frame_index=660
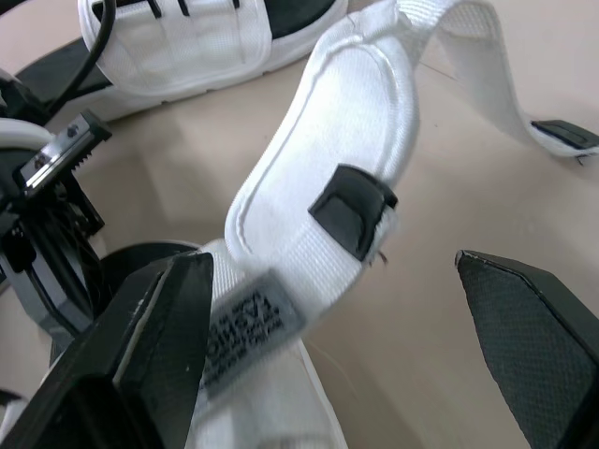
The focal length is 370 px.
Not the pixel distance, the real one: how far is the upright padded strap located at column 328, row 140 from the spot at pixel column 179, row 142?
~143mm.
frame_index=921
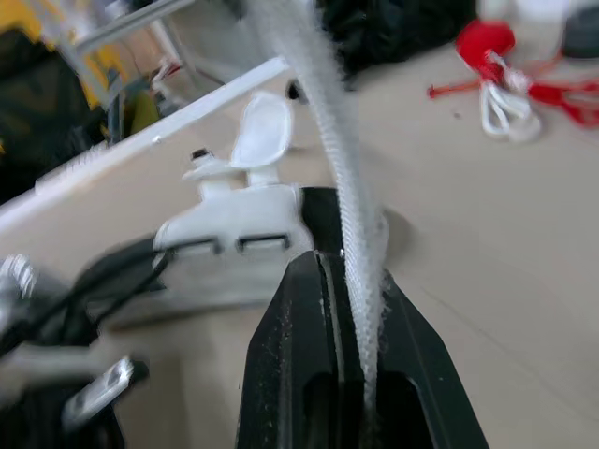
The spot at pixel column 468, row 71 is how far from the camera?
~407mm.
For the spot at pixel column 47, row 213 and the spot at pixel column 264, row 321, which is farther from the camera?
The spot at pixel column 47, row 213.
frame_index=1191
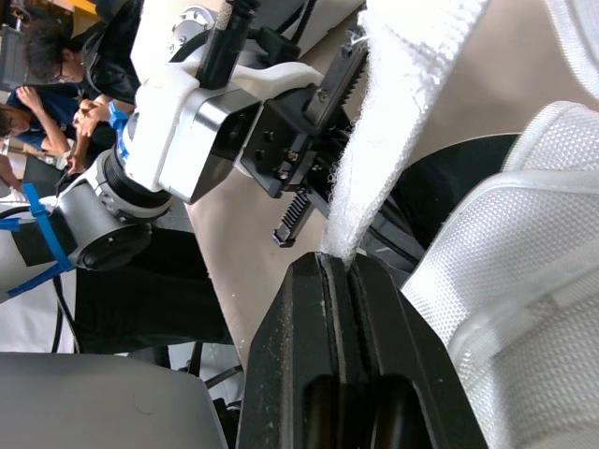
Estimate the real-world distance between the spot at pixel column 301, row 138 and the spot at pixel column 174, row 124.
~54mm.
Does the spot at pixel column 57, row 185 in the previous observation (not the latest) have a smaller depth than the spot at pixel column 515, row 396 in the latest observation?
No.
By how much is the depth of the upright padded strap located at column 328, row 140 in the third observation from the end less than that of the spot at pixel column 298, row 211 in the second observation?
152mm.
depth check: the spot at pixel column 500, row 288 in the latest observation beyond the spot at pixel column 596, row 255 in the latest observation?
Yes.
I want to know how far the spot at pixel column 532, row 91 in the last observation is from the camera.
~146mm.
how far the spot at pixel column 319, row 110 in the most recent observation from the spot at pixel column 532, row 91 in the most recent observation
~87mm.
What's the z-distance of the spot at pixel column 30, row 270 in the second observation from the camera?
~224mm.
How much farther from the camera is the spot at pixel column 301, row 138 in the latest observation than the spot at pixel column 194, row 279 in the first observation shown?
79mm.
